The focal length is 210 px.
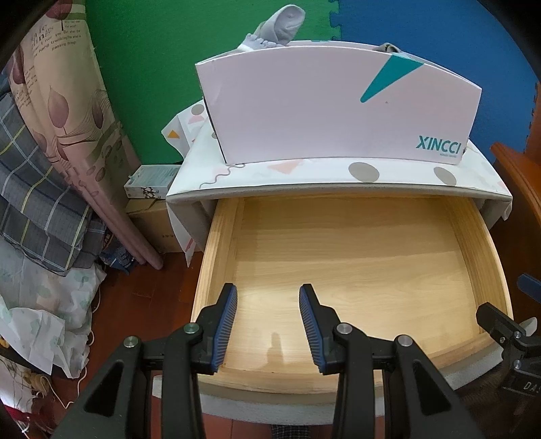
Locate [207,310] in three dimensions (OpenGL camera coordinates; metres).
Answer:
(-0.028, -0.037, -0.090)

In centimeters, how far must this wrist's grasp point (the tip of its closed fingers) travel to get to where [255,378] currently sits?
9.3

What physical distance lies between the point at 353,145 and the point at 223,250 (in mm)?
195

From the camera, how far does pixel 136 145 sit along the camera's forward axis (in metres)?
0.550

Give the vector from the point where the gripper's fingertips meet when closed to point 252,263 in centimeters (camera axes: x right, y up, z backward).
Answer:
(-2.2, -1.1, -16.9)

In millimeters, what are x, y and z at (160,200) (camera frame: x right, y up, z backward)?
(-322, 97, -562)

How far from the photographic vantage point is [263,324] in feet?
0.808

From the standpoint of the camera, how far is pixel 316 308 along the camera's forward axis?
0.300ft

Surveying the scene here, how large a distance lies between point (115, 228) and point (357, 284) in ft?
2.066

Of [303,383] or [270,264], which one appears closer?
[303,383]

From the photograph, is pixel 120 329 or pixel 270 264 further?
pixel 120 329

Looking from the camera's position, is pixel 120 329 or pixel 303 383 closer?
pixel 303 383

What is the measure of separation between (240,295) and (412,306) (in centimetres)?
24.5

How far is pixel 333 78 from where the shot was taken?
12.8 centimetres

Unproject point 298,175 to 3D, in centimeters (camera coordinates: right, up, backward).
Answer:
(2.8, 5.3, -18.7)

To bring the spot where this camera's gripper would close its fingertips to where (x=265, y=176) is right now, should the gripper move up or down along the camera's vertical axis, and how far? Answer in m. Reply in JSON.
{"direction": "up", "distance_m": 0.088}

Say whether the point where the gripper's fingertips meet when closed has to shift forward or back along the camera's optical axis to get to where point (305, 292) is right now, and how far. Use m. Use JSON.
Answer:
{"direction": "back", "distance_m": 0.024}

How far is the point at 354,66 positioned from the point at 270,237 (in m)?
0.259

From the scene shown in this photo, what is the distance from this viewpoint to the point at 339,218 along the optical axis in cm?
32.9

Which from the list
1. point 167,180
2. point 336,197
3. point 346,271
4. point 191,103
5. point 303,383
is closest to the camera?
point 303,383

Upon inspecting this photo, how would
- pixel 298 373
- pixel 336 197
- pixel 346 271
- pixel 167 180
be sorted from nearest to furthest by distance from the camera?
pixel 298 373 < pixel 346 271 < pixel 336 197 < pixel 167 180

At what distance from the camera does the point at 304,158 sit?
0.661 feet

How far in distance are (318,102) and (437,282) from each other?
305 millimetres

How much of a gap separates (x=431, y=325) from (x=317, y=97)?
1.044ft

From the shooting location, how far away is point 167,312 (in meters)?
0.599

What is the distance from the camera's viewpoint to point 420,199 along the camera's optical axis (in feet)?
1.077

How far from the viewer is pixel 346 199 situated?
348 mm
